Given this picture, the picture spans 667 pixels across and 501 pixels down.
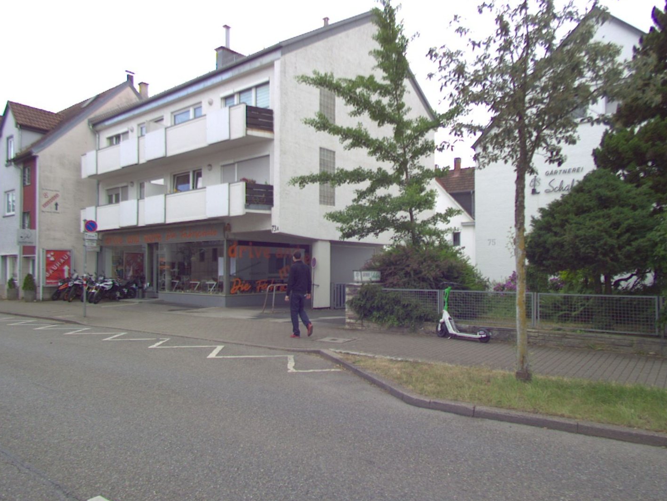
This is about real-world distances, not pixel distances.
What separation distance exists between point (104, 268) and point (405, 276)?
62.9ft

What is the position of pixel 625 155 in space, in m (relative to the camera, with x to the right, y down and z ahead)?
(6.19, -1.94, 9.93)

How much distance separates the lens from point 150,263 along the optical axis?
895 inches

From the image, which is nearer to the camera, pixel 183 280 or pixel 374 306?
pixel 374 306

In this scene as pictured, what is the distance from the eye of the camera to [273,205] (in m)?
17.0

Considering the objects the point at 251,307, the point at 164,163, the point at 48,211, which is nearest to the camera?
the point at 251,307

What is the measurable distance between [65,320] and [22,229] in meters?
13.0

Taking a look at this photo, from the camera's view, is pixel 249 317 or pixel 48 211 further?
pixel 48 211

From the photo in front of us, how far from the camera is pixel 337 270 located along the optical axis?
2423cm

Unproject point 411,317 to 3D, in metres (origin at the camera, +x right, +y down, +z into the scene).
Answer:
(1.76, 1.46, 10.53)

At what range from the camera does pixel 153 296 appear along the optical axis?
74.4 ft

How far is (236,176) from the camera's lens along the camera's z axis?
1869cm

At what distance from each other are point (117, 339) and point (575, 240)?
998 centimetres

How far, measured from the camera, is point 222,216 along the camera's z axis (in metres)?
17.0

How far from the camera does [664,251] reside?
24.8ft

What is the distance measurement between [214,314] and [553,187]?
13420 millimetres

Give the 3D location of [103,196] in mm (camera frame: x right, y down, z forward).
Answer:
(-12407, -2815, 25351)

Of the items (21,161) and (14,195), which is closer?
(21,161)

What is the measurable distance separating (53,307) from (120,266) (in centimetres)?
638

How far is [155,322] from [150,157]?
8.81 meters

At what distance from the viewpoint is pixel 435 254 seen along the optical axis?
11996 millimetres

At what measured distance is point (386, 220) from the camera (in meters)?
14.0

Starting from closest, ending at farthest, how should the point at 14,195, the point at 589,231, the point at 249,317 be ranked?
the point at 589,231 → the point at 249,317 → the point at 14,195
